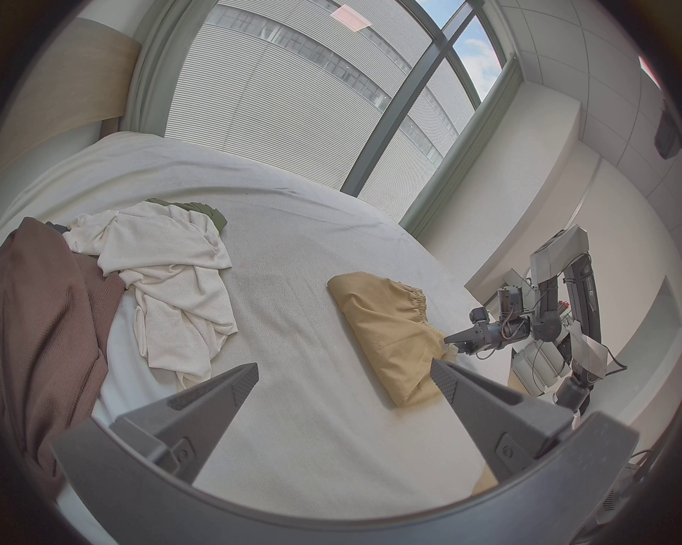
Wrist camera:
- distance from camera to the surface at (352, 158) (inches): 51.5
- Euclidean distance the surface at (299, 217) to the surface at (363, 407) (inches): 19.9
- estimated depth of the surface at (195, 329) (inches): 6.1
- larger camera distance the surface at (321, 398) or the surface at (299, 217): surface at (299, 217)
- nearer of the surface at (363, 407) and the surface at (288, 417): surface at (288, 417)
